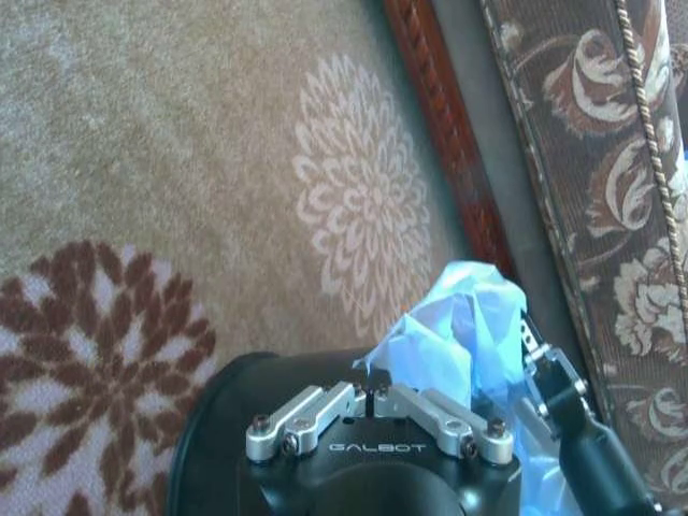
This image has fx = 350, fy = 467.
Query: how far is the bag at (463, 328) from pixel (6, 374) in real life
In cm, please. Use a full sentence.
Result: distance from pixel (6, 374) to the bag at (463, 328) is roughly 35.3 cm
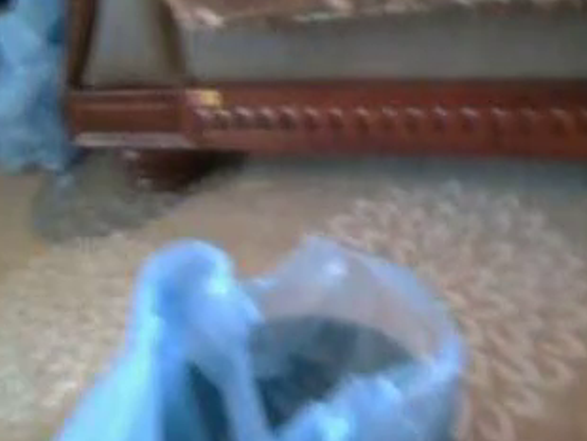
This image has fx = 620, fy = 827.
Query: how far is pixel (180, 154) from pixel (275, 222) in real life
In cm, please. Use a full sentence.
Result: distance from pixel (275, 222) to pixel (180, 154) is roughly 25.4 cm
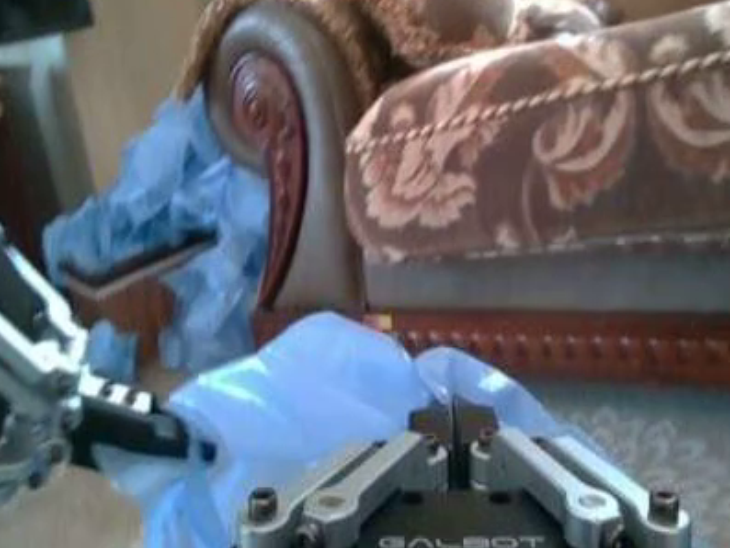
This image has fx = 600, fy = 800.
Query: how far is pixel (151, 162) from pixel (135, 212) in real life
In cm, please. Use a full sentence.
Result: distance from pixel (135, 212) to pixel (151, 162) is roughly 10.3 cm
